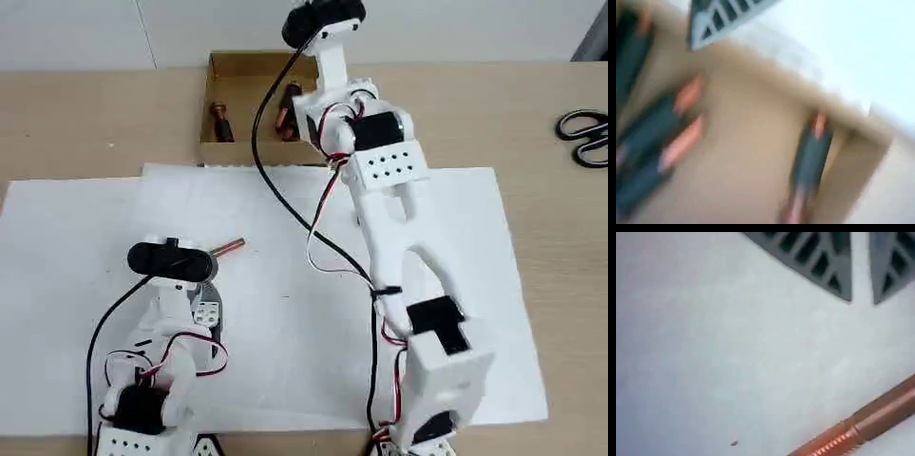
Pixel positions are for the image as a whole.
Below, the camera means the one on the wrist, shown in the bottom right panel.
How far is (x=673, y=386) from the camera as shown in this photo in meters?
0.163

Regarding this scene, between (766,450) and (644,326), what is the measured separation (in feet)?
0.346

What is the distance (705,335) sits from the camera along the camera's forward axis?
0.175 metres

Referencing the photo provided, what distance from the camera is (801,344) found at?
0.178 meters

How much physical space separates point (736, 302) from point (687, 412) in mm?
76

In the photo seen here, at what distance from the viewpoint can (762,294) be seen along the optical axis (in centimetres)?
18.8

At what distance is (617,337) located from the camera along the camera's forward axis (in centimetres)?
17.0

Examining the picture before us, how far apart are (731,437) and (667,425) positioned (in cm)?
3.6

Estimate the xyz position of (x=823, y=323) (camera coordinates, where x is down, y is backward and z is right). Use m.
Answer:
(-0.014, -0.184, 0.039)

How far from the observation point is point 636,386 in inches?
6.36

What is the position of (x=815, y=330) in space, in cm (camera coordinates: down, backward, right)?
(-0.9, -18.2, 3.3)

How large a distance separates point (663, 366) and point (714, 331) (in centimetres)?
3.7

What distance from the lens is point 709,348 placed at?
0.173m

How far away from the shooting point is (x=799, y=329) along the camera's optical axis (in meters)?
0.182
